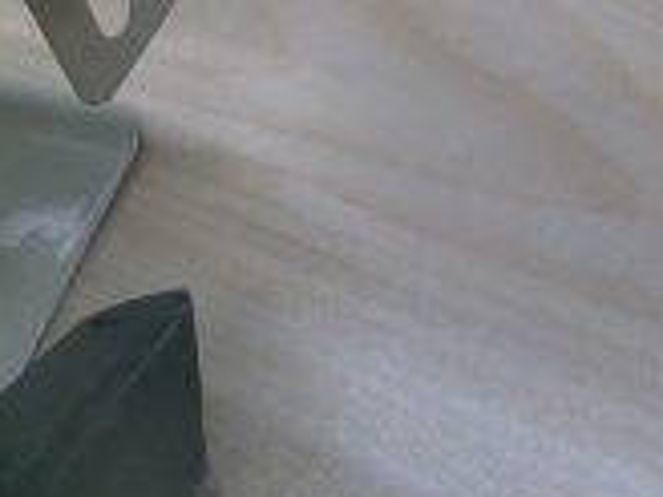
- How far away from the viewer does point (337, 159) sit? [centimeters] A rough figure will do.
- Roughly 13 centimeters from the viewpoint.
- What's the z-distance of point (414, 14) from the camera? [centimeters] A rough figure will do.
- It's 14 centimeters away.
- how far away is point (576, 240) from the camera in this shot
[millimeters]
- It's roughly 114 millimeters from the lens.
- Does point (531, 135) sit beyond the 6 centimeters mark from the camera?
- Yep.
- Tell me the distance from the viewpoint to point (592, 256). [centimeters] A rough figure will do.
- The camera is 11 centimeters from point (592, 256).
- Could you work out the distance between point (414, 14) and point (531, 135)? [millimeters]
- Just about 30 millimeters.
